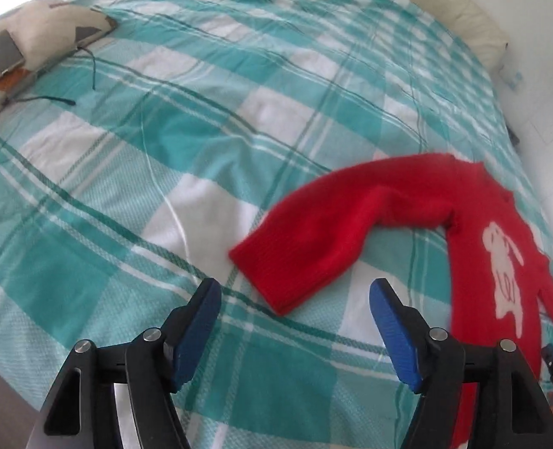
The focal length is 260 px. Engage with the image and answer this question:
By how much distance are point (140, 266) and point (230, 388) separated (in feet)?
0.328

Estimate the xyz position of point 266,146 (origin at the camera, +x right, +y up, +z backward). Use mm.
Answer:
(-11, 79, -257)

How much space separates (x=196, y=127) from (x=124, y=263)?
152mm

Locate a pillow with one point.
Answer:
[38, 32]

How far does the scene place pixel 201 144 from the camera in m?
0.233

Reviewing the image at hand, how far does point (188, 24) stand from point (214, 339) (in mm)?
463

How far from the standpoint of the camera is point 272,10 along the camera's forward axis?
1.524ft

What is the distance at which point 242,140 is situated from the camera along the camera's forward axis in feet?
0.820

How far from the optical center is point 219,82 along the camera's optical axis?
10.94 inches

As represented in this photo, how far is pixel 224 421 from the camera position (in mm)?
123

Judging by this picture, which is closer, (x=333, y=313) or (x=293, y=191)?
(x=333, y=313)

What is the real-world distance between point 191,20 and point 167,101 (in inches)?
9.64

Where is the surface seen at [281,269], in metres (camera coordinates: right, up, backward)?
(0.004, -0.035, -0.201)

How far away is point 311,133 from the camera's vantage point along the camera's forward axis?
0.288 meters

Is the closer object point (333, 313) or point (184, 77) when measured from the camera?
point (333, 313)

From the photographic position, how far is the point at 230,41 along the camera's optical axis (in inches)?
13.14

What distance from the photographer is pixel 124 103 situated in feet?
0.731

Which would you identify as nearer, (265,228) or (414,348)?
(414,348)
